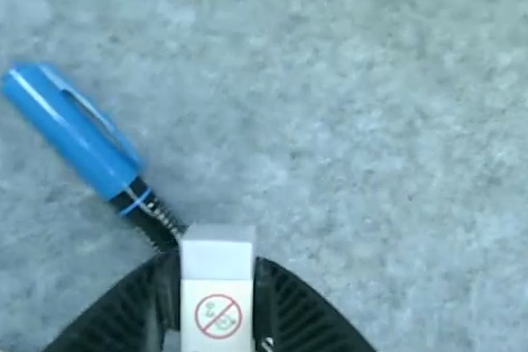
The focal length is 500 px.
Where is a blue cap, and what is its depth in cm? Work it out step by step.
Location: (83, 135)
Edge pixels: (17, 64), (129, 183)
Size in pixels = √((129 − 17)² + (183 − 64)²) = 163 px
Actual size ≈ 4.1 cm
Distance from the camera = focal length × actual size / size in pixels = 500 × 4.1 / 163 = 12.6 cm
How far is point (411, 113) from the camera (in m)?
0.14
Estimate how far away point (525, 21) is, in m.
0.13
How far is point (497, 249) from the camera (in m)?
0.15
